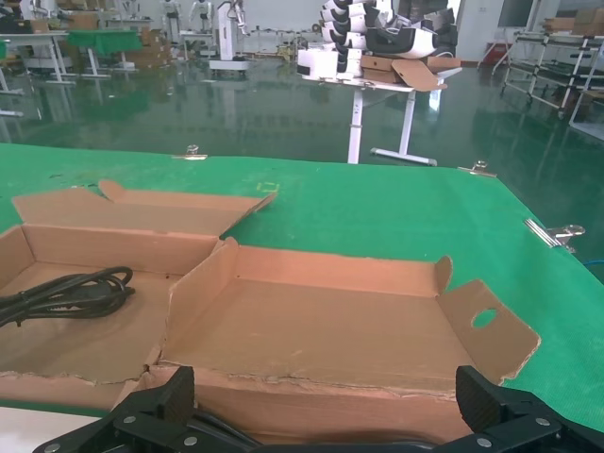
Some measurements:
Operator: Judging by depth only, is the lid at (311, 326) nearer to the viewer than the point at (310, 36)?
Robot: Yes
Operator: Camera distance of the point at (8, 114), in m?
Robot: 3.28 m
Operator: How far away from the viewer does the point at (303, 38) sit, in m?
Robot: 4.72 m
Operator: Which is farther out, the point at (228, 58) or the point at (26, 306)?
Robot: The point at (228, 58)
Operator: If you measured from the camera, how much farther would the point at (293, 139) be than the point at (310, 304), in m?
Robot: 2.42 m
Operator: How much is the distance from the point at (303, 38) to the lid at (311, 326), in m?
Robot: 5.05 m
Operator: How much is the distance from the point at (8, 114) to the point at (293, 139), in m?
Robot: 2.64 m
